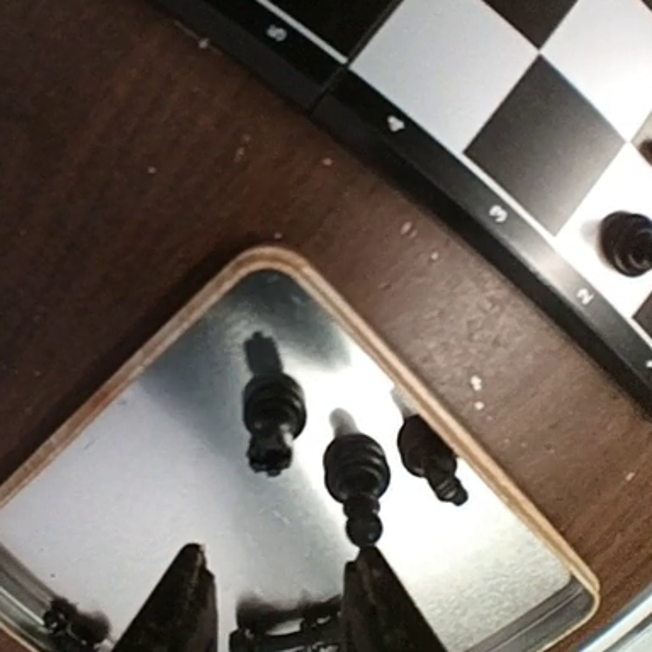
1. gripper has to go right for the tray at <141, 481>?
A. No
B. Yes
A
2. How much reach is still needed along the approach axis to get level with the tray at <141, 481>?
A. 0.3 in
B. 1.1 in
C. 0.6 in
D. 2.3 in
D
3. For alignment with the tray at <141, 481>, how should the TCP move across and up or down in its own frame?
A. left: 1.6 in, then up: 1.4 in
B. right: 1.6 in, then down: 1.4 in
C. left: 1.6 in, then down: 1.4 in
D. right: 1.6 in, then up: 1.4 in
C
